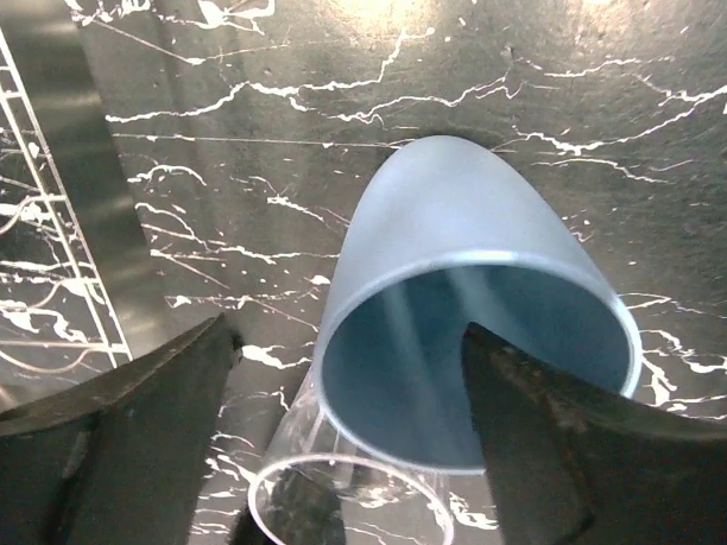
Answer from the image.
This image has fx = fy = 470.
In camera coordinates, pixel <691, 230> has a depth of 195mm.
Pixel <427, 524> appears at a camera distance of 204mm.
Relative to the camera, pixel <98, 365> sits at a depth of 296mm.
From the camera's viewpoint, the closer of pixel <138, 536> and pixel <617, 429> is pixel <617, 429>.
Ranking pixel <65, 197> and pixel <226, 485> by depth, the farther comes out as pixel <226, 485>.
The direct distance between pixel <427, 524> and pixel <65, 197> works out to 234mm.
